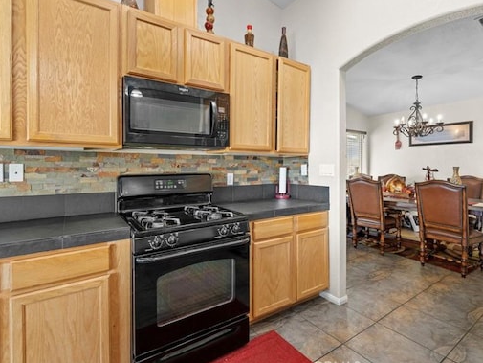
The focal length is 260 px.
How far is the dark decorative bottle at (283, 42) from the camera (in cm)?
258.8
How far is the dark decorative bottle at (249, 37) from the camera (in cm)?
231.7
